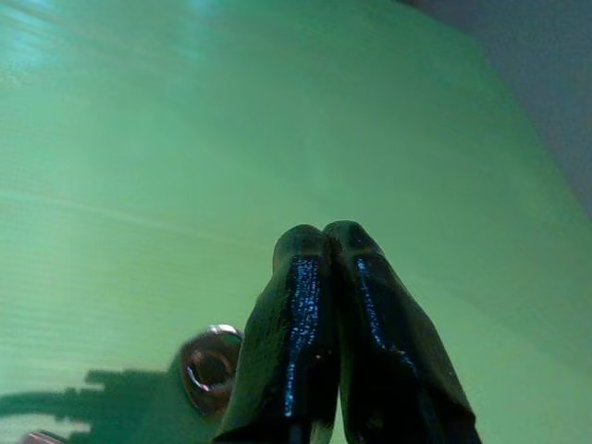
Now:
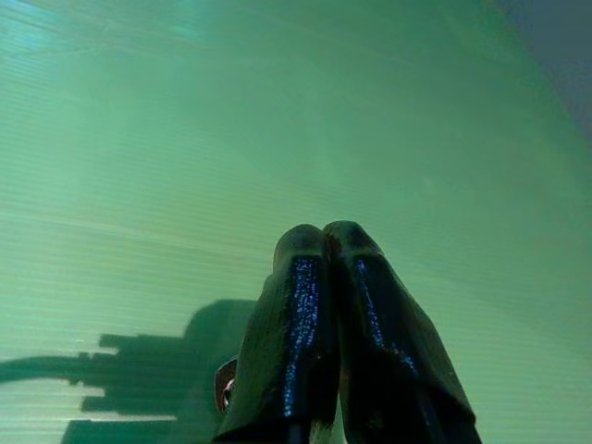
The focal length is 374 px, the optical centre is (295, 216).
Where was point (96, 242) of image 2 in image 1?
[138, 224]
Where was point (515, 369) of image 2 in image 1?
[488, 350]
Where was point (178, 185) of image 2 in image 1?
[203, 183]
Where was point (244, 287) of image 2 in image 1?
[258, 267]
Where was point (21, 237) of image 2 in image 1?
[79, 216]
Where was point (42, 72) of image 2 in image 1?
[92, 87]
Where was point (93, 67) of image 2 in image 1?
[133, 84]
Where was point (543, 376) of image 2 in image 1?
[512, 358]
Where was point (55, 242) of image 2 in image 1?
[106, 222]
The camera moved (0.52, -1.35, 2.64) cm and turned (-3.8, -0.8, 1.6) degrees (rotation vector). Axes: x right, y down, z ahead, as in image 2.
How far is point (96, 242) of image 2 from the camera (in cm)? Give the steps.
Match in image 1: (138, 224)
Lens distortion: small
With the camera's turn undone = (138, 224) rotated by (3.8, 0.8, -1.6) degrees = (144, 203)
Shift in x = 144 − 96 = 48 px
Pixels from centre = 144 − 295 = -151 px
Depth = (focal length × move right − pixels from centre × move ahead) / shift = (374 × 0.52 − (-151) × 2.64) / 48 = (194.48 − (-398.64)) / 48 = 593.12 / 48 = 12.4 cm
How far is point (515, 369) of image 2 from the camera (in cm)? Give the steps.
Match in image 1: (488, 350)
Lens distortion: small
With the camera's turn undone = (488, 350) rotated by (3.8, 0.8, -1.6) degrees = (494, 318)
Shift in y = 318 − 369 = -51 px
Pixels from centre = 318 − 216 = 102 px
Depth = (focal length × move down − pixels from centre × move ahead) / shift = (374 × (-1.35) − 102 × 2.64) / (-51) = (-504.9 − 269.28) / (-51) = -774.18 / (-51) = 15.2 cm
